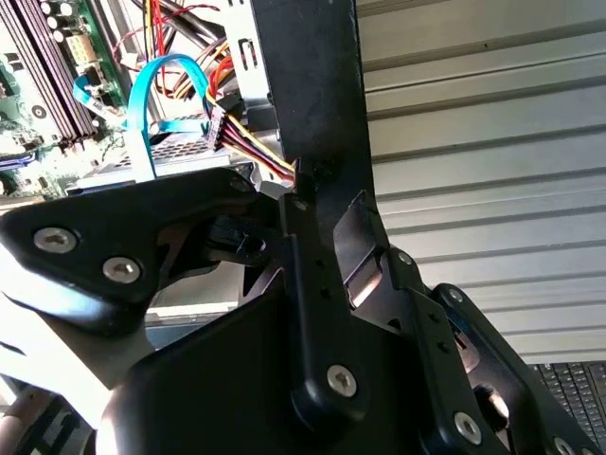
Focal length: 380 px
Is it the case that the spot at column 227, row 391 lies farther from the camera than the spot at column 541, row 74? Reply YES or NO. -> NO
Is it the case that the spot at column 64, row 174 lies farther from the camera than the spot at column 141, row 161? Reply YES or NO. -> YES
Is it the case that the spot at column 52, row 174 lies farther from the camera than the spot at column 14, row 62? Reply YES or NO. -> YES
